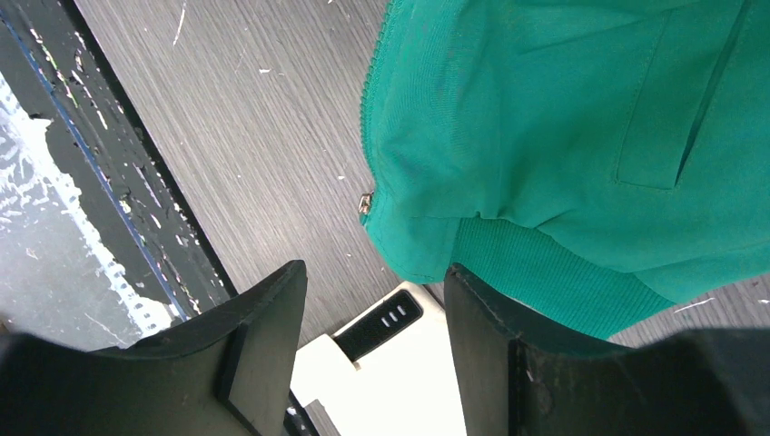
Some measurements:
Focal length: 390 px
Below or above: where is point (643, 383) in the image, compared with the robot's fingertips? Point (643, 383) appears below the robot's fingertips in the image.
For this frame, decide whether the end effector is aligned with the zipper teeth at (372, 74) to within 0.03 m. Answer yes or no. no
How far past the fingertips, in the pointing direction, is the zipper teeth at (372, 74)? 0.063 m from the fingertips.
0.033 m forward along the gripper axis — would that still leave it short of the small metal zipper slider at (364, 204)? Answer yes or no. yes
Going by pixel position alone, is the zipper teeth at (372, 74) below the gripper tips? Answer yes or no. No.
